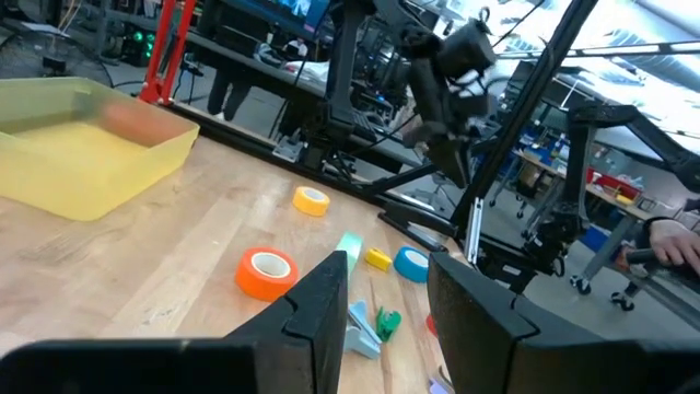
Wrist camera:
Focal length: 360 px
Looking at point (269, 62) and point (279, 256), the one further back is point (269, 62).
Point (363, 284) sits 0.468 m from the camera.
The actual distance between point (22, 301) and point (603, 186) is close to 4.603 m.
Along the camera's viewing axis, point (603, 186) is 3.787 m out.
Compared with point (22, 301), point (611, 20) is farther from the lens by 3.539 m.
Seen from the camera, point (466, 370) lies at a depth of 0.079 m.
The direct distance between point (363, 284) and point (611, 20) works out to 4.806 m.
